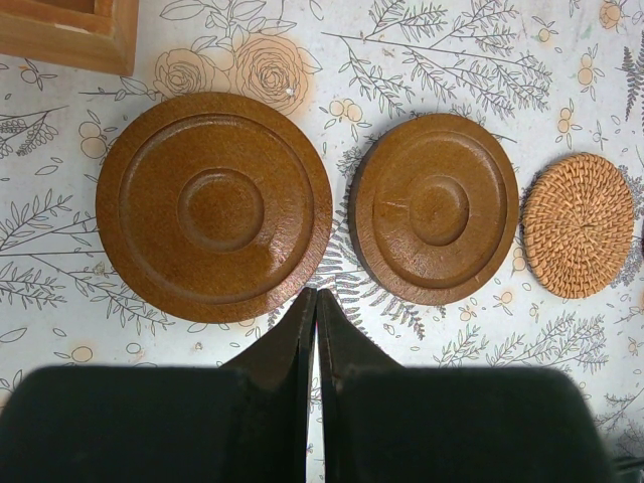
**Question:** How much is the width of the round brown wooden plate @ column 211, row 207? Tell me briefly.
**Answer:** Roughly 0.106 metres.

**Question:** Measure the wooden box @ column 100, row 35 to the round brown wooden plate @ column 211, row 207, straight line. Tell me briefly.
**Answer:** I'd say 0.080 metres.

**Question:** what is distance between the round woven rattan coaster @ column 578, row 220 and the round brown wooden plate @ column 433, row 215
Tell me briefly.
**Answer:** About 0.115 metres.

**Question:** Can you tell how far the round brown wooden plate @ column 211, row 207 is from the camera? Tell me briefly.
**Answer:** Around 0.187 metres.

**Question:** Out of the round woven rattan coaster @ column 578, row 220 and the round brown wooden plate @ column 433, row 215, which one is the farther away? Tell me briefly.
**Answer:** That's the round woven rattan coaster.

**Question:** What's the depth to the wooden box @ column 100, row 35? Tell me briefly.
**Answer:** The wooden box @ column 100, row 35 sits about 0.131 metres away.

